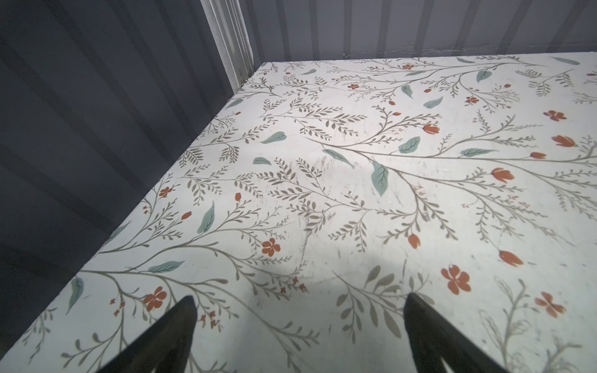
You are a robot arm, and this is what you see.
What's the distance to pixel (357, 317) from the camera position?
5 inches
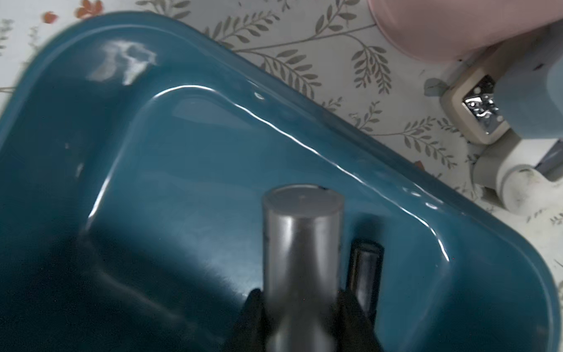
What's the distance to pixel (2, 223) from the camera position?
5 inches
